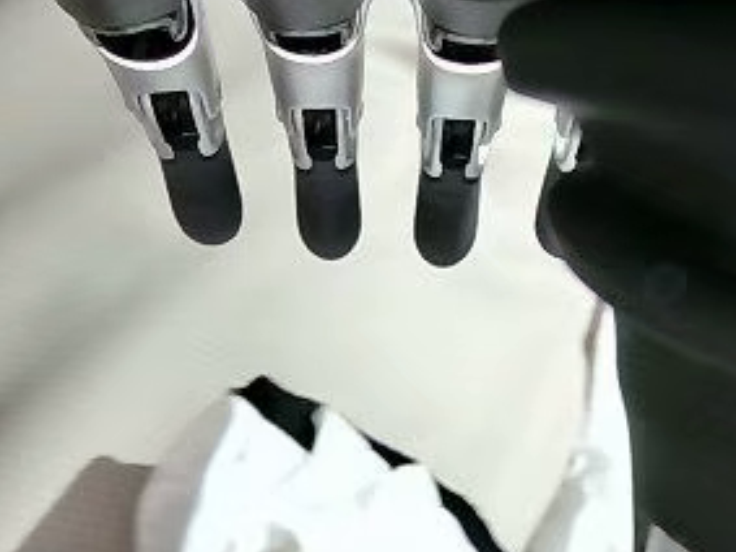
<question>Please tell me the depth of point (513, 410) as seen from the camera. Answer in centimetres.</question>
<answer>around 45 centimetres</answer>
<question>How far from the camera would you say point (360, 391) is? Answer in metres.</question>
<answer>around 0.33 metres</answer>
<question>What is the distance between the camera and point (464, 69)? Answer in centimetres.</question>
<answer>around 14 centimetres</answer>
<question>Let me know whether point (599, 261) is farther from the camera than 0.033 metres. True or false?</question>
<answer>true</answer>
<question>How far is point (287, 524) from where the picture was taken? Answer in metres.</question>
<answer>around 0.26 metres</answer>
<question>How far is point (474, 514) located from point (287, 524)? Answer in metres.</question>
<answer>around 0.16 metres</answer>
